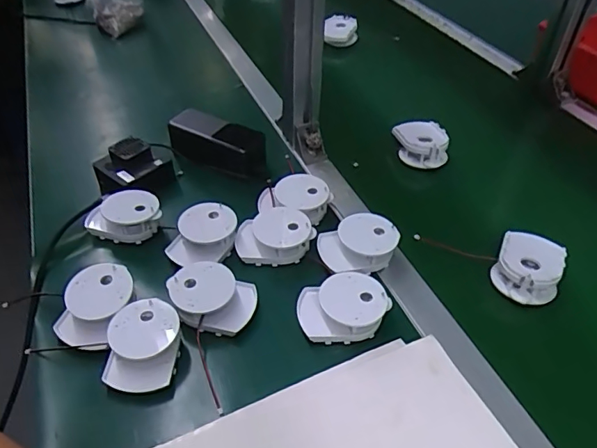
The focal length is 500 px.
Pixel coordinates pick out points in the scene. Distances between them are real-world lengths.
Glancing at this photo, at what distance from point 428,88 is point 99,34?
0.705 meters

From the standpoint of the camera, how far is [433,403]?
1.392 feet

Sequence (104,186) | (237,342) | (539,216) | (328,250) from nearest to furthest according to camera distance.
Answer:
(237,342)
(328,250)
(104,186)
(539,216)

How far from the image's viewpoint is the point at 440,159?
2.218 ft

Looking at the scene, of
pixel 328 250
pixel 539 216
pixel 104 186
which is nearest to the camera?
pixel 328 250

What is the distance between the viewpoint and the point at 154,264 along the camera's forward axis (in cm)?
54.4

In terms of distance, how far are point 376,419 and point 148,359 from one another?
0.669ft

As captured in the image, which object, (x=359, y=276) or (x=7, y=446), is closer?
(x=7, y=446)

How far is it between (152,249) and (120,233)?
0.041 meters

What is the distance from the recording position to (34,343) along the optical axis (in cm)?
46.4

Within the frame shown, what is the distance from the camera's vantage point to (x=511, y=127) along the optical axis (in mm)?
941

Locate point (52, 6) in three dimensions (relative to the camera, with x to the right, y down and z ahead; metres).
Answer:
(-0.576, -0.508, 1.146)

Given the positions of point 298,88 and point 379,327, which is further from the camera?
point 298,88

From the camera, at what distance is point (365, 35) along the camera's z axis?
988 millimetres

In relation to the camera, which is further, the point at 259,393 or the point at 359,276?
the point at 359,276

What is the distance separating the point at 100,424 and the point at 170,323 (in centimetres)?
10.3

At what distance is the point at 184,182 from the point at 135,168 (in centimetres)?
6.6

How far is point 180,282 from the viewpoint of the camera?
18.95 inches

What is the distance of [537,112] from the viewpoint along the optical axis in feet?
2.885

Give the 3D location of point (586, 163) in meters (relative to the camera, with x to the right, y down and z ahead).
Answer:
(0.484, -0.101, 0.859)

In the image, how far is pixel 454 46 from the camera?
3.401 feet

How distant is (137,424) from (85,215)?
0.260 metres

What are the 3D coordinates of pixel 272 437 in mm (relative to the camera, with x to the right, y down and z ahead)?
(-22, 178, 406)
